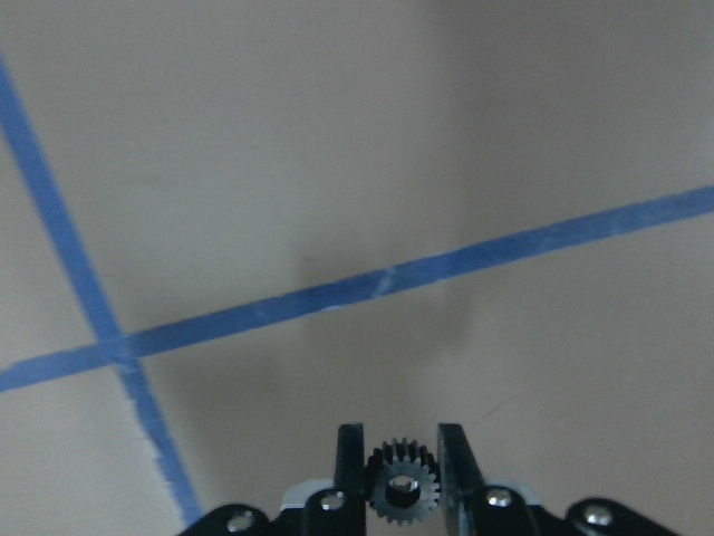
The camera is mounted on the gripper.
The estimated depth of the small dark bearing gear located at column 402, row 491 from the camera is 12.3 centimetres.
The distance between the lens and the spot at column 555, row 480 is 21.6 centimetres.
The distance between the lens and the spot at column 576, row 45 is 17.5 centimetres.
